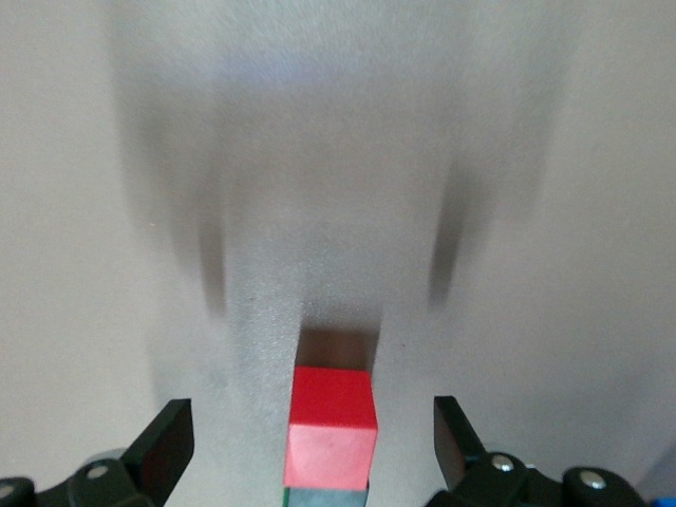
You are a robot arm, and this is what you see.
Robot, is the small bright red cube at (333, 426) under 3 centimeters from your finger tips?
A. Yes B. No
A.
